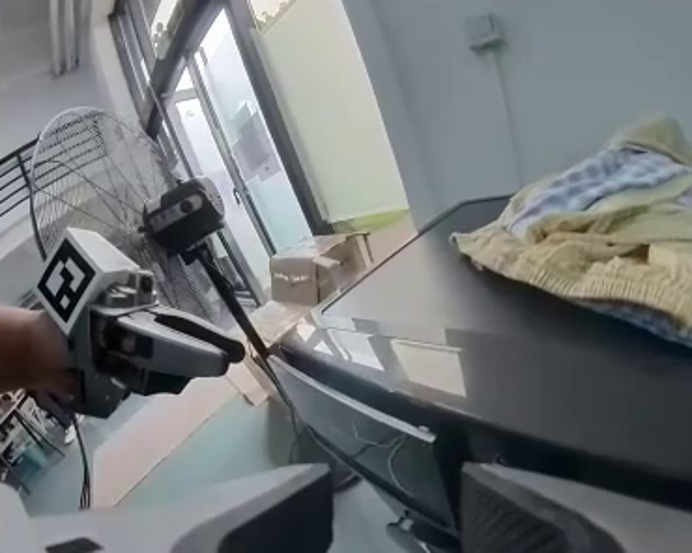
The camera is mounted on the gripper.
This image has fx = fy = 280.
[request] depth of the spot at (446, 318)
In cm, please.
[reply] 20 centimetres.
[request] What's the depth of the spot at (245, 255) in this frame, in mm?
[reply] 2952 millimetres.
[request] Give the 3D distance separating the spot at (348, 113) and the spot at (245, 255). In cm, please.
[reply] 200 centimetres.
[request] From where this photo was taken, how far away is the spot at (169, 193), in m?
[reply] 0.71 metres.
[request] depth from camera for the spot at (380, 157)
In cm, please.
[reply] 135 centimetres.
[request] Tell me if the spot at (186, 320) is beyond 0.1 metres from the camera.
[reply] Yes.
